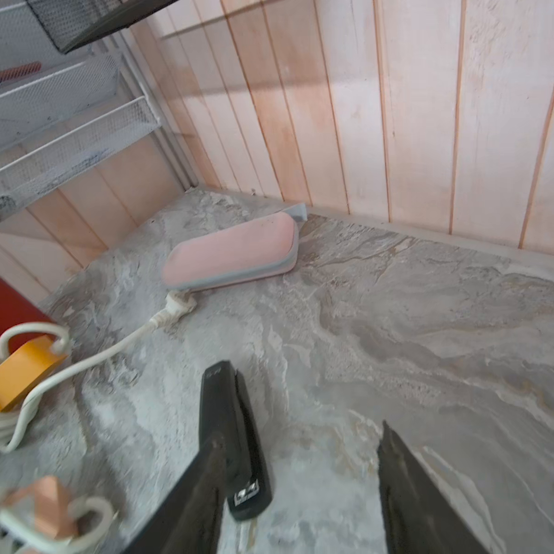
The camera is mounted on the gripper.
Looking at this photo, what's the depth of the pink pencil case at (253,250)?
356 millimetres
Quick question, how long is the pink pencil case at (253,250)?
173 millimetres
